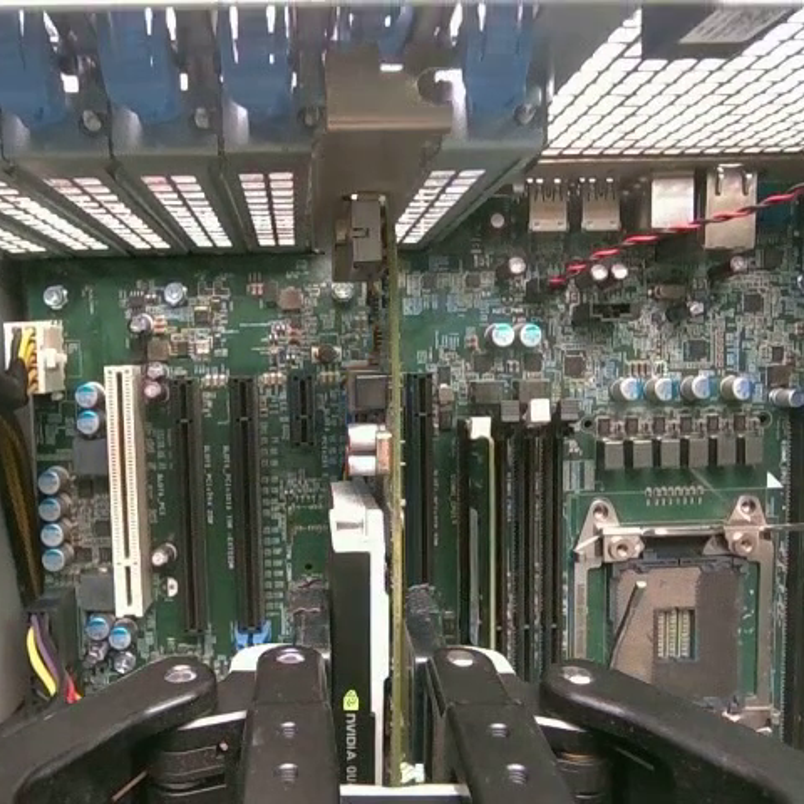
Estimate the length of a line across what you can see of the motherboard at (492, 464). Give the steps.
True span ≈ 27.2 cm
Edges: (39, 474), (791, 458)
Apparent span = √((791 − 39)² + (474 − 458)²) = 752 px
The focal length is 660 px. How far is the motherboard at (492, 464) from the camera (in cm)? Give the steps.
Depth = focal length × true span ÷ apparent span = 660 × 27.2 ÷ 752 = 23.9 cm
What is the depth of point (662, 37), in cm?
10.1
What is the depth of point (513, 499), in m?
0.24
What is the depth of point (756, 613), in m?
0.24
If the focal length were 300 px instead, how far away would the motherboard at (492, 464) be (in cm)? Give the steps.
Depth = focal length × true span ÷ apparent span = 300 × 27.2 ÷ 752 = 10.9 cm
